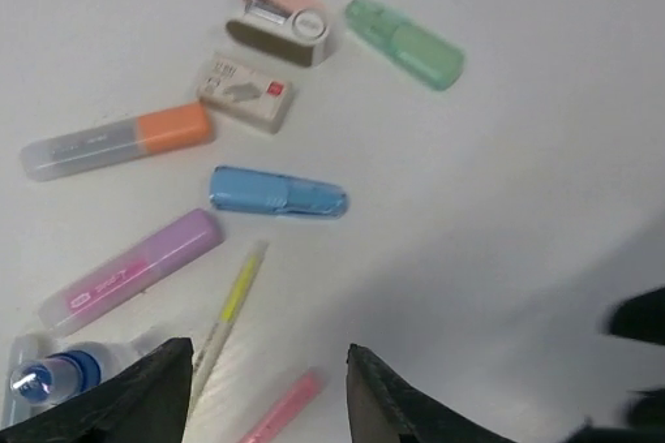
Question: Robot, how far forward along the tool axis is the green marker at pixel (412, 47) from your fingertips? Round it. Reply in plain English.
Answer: 25 centimetres from the fingertips.

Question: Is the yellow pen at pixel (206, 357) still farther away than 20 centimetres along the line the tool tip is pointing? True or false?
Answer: False.

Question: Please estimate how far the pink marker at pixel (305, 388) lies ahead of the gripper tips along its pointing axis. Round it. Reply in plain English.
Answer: Around 7 centimetres forward.

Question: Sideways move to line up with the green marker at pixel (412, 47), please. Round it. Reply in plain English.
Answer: It's 9 centimetres right.

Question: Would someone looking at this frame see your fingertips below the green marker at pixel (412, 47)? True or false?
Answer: True.

